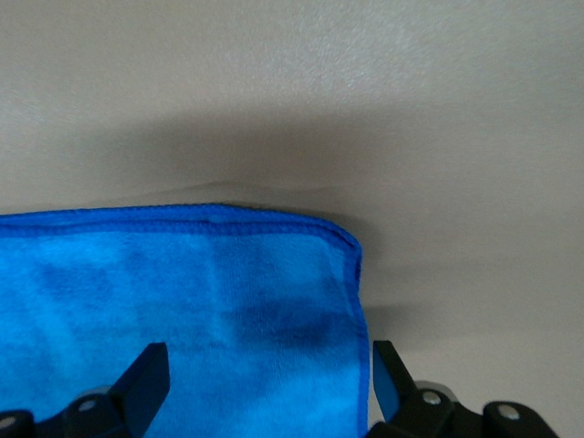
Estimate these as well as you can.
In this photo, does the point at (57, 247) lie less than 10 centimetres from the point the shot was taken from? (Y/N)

N

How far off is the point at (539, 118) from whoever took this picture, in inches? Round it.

6 inches from the camera.

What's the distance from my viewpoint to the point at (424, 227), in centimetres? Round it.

That's 16 centimetres.

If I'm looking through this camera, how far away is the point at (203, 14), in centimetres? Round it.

I'd estimate 14 centimetres.

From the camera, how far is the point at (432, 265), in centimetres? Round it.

I'd say 16 centimetres.

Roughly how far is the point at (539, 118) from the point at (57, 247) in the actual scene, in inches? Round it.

Straight line: 9 inches.

